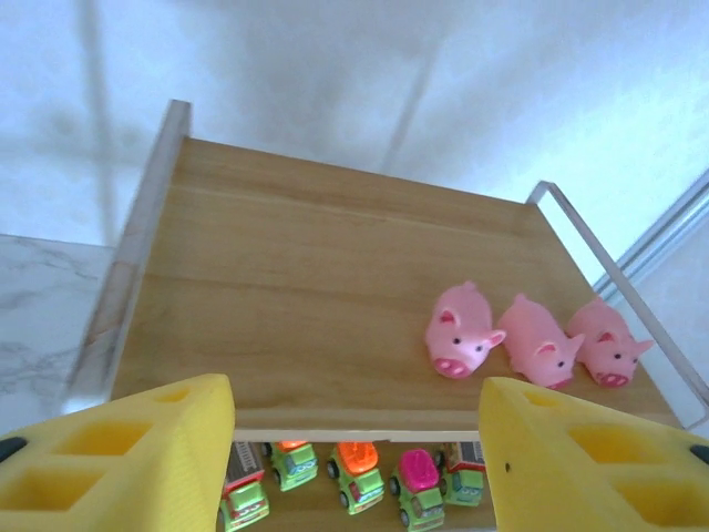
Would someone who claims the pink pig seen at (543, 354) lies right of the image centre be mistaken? No
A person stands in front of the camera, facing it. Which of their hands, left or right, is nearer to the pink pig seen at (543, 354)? Left
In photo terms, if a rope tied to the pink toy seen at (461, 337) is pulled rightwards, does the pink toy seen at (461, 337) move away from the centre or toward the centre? Away from the centre
